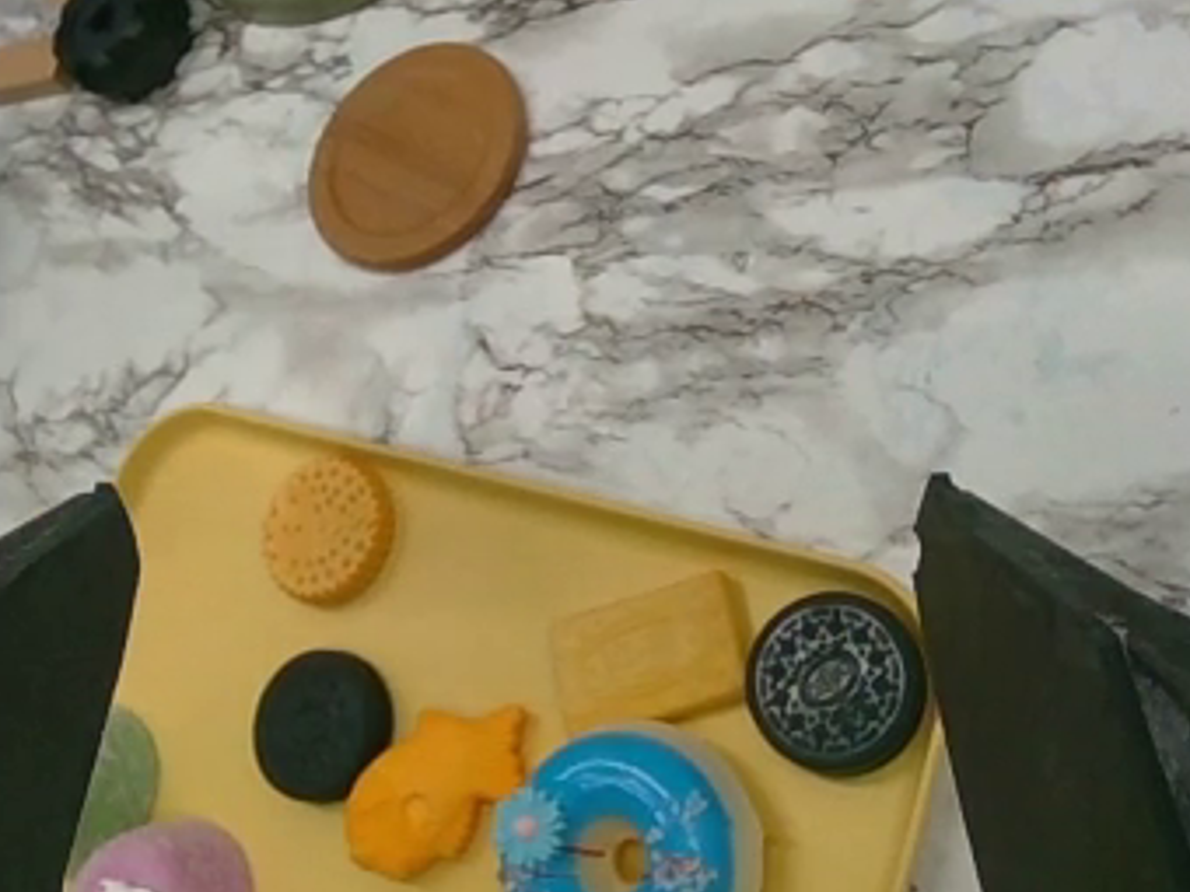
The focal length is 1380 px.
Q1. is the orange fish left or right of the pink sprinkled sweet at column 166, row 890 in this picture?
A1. right

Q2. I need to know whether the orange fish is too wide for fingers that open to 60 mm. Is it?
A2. no

